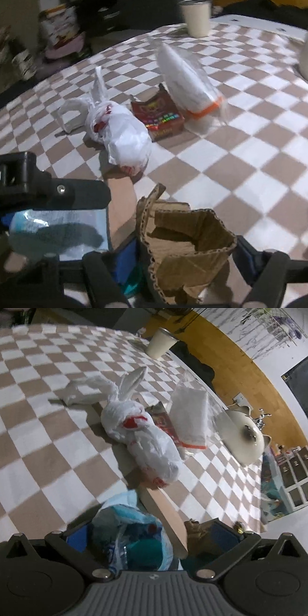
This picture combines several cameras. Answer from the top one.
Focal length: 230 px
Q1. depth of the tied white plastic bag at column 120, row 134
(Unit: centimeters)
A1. Its depth is about 22.3 cm.

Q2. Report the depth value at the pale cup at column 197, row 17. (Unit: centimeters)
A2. It's 52.2 cm away.

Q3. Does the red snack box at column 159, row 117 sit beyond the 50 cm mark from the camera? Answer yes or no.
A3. no

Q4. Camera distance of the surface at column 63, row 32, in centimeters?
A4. Estimated at 186.6 cm.

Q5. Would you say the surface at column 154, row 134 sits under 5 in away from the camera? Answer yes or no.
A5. no

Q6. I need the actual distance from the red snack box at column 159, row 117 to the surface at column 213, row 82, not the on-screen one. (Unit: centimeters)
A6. approx 13.6 cm

